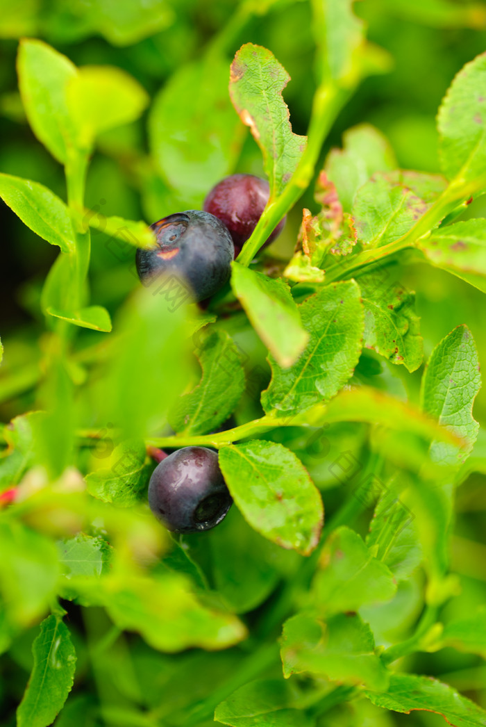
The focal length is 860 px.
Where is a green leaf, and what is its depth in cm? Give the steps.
Position in the image: (266, 111)
Edge pixels: (246, 43), (285, 185)
Size in the image = √((285 − 246)² + (185 − 43)²) = 147 px
True size ≈ 1.2 cm
Distance = focal length × true size ÷ size in the image = 860 × 1.2 ÷ 147 = 7.0 cm
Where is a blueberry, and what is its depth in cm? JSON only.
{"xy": [189, 252], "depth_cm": 7.1}
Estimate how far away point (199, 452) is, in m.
0.073
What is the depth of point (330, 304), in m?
0.070
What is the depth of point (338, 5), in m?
0.059
